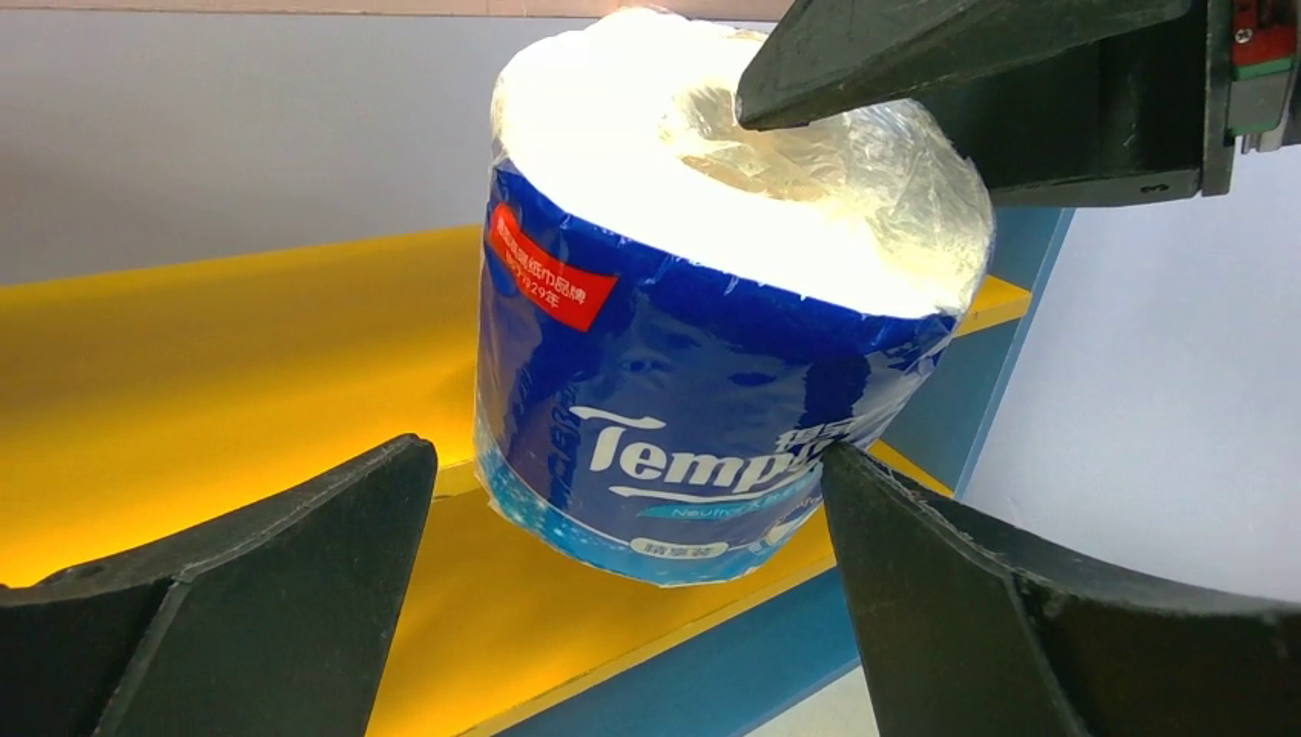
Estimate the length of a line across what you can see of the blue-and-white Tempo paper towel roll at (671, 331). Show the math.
Actual size: about 9.7 cm
Edge pixels: (571, 557), (761, 132)
Apparent size = sqrt((761 - 571)^2 + (557 - 132)^2) = 466 px
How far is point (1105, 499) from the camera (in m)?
0.550
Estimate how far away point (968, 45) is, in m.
0.103
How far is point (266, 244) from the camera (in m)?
0.422
